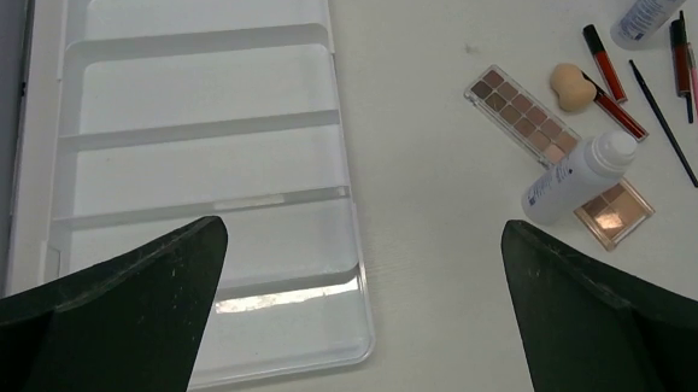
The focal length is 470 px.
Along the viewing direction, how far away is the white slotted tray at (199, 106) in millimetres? 484 millimetres
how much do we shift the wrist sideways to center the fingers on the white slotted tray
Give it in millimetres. Left: 183 millimetres
